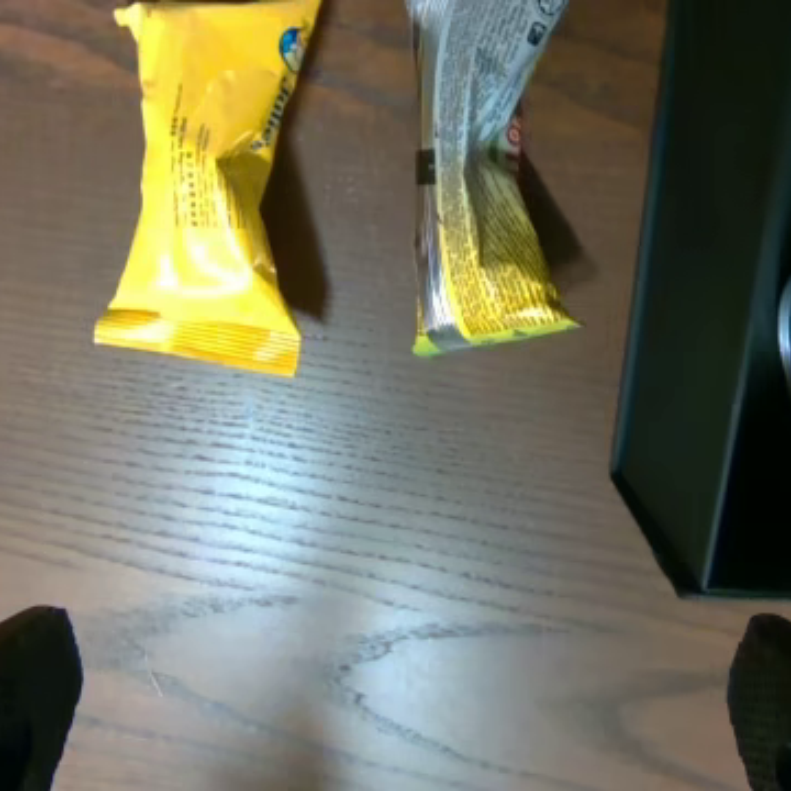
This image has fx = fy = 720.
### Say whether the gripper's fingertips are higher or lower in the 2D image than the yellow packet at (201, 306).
lower

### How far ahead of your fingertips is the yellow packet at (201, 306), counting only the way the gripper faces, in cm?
about 13.7 cm

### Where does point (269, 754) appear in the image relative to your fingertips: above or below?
below

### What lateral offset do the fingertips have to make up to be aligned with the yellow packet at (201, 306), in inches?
2.4 in to the left

